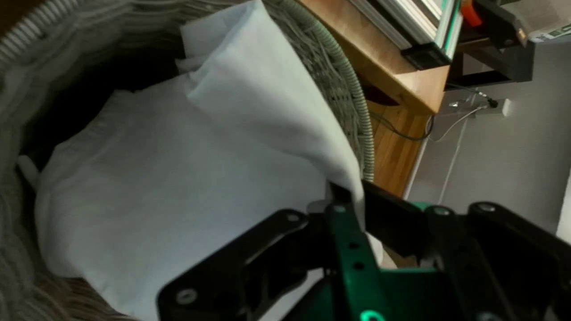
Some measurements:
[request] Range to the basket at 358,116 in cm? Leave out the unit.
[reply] 27.6
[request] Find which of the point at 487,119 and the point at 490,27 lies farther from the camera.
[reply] point at 487,119
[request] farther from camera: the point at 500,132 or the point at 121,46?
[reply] point at 500,132
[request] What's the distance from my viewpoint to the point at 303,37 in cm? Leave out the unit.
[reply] 25.0
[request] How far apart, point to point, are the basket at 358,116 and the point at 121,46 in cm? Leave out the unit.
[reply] 20.8
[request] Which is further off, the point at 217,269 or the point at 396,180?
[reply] point at 396,180
